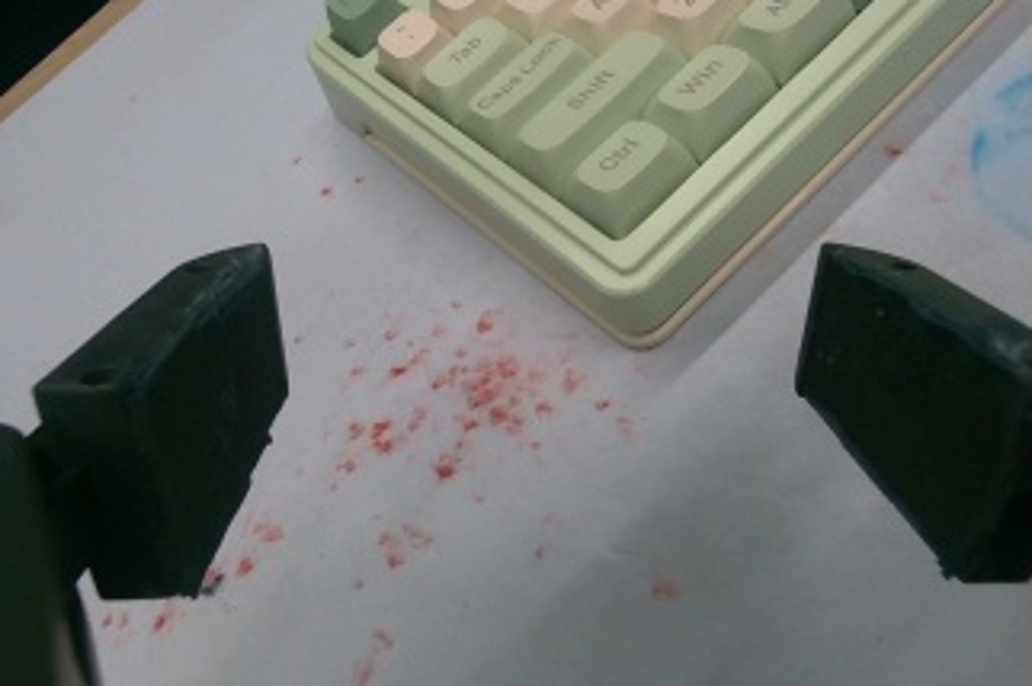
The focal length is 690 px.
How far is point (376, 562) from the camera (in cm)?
14.6
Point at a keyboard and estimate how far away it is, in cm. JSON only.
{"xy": [623, 94], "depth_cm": 14.4}
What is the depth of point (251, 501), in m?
0.167
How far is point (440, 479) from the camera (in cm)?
15.0
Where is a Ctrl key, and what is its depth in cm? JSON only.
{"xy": [623, 184], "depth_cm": 13.3}
